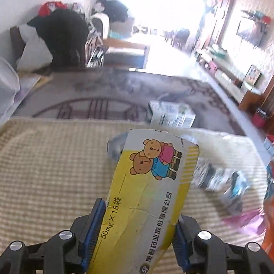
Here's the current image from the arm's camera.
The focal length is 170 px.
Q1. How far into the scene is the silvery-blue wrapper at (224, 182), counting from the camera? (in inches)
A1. 10.5

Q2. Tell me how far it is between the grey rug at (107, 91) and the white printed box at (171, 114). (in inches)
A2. 8.5

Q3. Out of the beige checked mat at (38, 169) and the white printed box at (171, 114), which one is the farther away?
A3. white printed box

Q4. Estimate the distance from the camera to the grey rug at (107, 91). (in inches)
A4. 19.7

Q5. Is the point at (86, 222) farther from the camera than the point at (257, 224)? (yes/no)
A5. No.

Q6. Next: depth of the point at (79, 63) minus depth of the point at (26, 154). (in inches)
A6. 19.1

